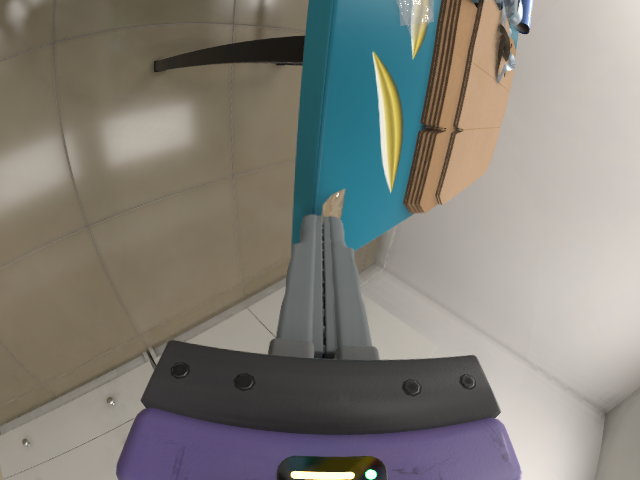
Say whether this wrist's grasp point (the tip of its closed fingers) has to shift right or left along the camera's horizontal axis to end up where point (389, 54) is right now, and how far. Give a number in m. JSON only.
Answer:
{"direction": "right", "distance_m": 0.046}

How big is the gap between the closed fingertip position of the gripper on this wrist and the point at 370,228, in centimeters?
9.4

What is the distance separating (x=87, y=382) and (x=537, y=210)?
2.43m

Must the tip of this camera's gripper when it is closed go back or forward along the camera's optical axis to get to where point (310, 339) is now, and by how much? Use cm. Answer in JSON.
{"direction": "back", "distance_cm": 9.0}

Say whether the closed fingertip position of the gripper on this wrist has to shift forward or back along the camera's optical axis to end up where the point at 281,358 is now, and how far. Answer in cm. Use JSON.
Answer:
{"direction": "back", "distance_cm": 10.8}

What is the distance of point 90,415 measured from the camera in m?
0.66

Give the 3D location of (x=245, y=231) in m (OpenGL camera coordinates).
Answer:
(-0.312, 0.036, -1.136)

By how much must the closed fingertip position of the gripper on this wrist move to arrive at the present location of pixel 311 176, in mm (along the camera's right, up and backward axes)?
(-6, 32, 1)

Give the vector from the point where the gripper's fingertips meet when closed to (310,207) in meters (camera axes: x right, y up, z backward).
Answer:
(-0.007, 0.014, -0.011)

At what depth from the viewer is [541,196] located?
1212 millimetres

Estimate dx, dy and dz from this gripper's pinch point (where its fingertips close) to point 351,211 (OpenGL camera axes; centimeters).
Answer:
(2.3, 1.5, -4.4)

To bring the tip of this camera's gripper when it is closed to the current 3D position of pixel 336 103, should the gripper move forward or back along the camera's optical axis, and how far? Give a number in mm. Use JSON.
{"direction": "back", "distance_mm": 23}

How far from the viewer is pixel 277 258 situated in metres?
1.38

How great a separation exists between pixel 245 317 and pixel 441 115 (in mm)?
1168

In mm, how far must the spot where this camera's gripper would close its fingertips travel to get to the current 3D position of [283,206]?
1085

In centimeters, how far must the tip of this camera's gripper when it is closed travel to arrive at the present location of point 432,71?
17.1

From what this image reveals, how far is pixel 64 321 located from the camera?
2.133 ft

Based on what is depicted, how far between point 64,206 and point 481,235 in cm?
204.2

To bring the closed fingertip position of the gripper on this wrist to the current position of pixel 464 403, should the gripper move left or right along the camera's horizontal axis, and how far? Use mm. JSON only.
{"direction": "right", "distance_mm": 32}

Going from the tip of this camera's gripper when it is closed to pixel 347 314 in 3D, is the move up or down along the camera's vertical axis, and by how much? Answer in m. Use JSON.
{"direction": "down", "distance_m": 0.032}
